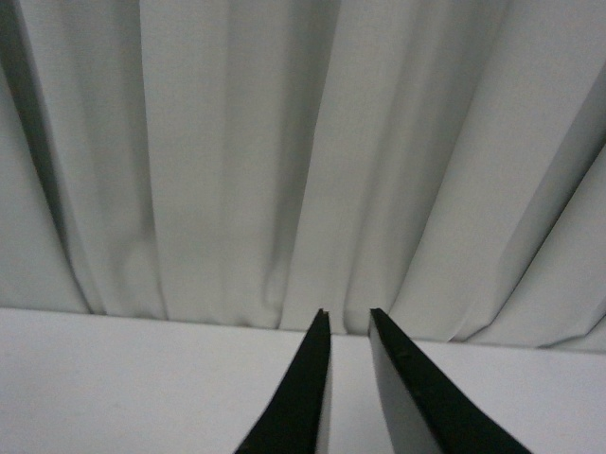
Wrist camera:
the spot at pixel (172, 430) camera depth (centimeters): 37.6
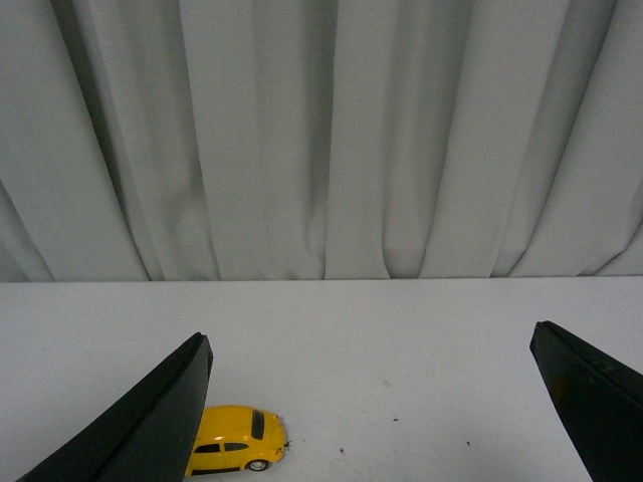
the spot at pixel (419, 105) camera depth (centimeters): 41.9
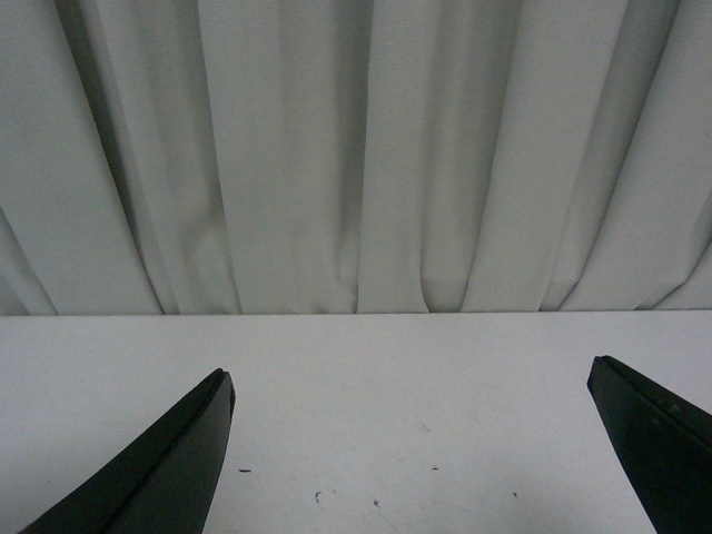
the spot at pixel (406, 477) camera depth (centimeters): 36.6
